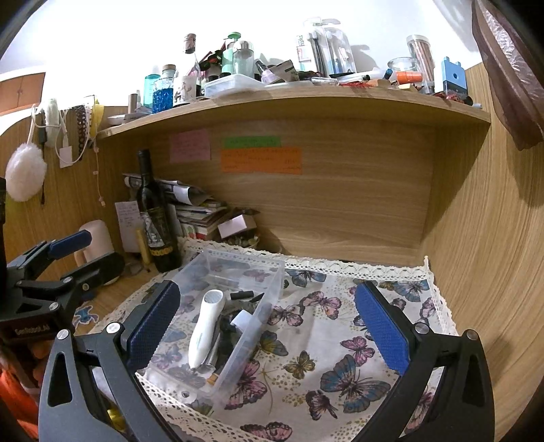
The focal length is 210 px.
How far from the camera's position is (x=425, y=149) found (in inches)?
13.52

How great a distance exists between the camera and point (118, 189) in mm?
462

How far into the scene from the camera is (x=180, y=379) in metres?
0.209

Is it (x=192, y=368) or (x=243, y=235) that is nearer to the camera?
(x=192, y=368)

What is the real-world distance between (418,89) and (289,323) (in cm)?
40.3

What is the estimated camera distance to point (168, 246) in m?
0.450

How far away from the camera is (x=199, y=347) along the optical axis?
0.244m

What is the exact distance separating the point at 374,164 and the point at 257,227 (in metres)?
0.330

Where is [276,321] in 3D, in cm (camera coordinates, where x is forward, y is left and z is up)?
(32.0, -1.5, -15.8)

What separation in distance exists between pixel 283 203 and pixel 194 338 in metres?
0.361

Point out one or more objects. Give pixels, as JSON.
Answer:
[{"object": "bin", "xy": [272, 272]}]

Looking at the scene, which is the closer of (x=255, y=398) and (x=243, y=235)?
(x=255, y=398)

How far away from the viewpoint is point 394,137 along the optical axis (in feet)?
1.191

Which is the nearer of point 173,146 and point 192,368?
point 192,368

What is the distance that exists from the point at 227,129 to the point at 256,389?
0.527 meters

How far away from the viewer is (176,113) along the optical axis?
0.274 m

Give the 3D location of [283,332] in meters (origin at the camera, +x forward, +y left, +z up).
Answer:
(0.298, -0.026, -0.166)

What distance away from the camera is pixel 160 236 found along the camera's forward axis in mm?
430
